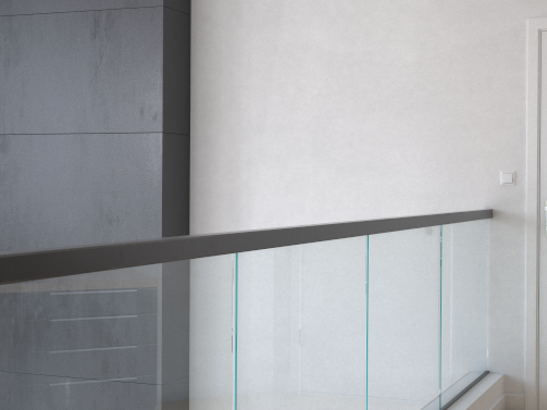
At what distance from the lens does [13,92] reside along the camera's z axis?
241 inches

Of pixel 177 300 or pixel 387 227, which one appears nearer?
pixel 177 300

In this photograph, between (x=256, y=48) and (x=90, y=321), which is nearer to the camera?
(x=90, y=321)

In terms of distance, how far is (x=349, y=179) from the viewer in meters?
5.54

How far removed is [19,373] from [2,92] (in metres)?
4.71

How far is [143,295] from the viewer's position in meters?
2.07

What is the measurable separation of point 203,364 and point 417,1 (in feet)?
11.6

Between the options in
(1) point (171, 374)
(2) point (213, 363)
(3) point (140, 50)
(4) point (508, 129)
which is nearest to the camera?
(1) point (171, 374)

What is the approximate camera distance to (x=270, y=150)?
5753 mm

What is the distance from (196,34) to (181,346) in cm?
398

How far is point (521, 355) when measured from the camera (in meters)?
5.14

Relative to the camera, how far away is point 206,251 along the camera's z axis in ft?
7.46

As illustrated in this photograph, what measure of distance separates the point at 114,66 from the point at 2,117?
0.86 m

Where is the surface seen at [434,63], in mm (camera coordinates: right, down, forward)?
(898, -790, 5320)

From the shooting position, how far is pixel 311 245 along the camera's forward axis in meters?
2.91

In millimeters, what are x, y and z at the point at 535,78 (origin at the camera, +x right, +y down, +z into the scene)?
(1409, -680, 5076)

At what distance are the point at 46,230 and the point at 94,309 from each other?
4244 millimetres

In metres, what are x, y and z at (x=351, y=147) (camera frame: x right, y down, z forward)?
(0.45, -0.33, 5.54)

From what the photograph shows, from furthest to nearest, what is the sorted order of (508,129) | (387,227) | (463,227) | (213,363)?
(508,129) > (463,227) > (387,227) > (213,363)

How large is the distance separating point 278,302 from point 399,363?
1.19 metres

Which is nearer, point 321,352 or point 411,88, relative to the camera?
point 321,352

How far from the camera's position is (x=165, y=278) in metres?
2.16

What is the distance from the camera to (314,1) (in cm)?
562
